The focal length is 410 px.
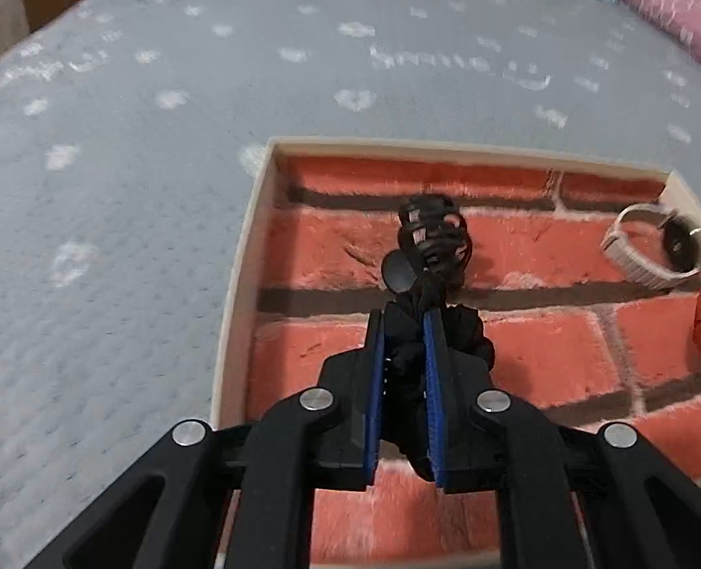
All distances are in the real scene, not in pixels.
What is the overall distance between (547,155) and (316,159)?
0.17 metres

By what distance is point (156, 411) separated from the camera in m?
0.18

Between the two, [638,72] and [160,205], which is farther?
[638,72]

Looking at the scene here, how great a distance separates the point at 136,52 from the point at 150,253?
1.257 feet

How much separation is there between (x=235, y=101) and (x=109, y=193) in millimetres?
156

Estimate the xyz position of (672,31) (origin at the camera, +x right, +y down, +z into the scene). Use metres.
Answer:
(0.883, -0.674, 0.711)

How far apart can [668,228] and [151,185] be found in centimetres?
38.2

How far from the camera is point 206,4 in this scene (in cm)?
57.3

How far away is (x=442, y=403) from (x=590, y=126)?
0.41m

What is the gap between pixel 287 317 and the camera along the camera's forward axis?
21.4cm

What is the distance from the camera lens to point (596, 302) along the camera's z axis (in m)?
0.22

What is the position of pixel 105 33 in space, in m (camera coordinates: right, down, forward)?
(-0.422, -0.382, 0.494)

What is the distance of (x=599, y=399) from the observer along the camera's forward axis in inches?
7.27

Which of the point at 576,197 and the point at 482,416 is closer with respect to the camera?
the point at 482,416

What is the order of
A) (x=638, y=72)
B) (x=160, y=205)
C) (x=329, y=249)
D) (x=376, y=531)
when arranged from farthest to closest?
(x=638, y=72) → (x=160, y=205) → (x=329, y=249) → (x=376, y=531)

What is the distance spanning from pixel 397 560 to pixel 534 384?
0.363 feet

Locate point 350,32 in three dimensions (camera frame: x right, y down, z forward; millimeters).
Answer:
(-8, -337, 482)

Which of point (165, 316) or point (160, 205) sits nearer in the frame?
point (165, 316)

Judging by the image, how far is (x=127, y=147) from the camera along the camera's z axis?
0.30 metres

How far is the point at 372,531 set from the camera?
152 millimetres

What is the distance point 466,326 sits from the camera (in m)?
0.13

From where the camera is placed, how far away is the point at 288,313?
21.6 centimetres

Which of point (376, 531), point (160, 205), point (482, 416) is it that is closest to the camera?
point (482, 416)
